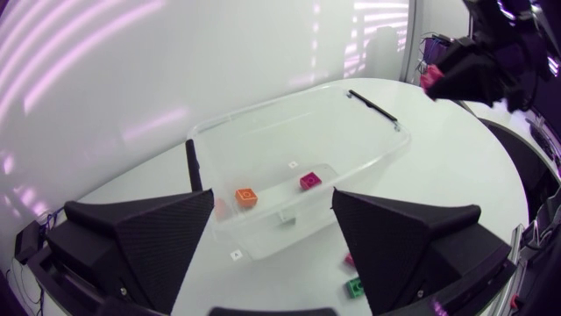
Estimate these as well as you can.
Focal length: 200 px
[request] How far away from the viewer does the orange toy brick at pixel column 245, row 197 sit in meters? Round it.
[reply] 0.36
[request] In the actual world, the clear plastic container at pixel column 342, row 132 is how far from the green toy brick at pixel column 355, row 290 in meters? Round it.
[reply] 0.28
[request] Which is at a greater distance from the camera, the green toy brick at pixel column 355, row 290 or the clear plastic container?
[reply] clear plastic container
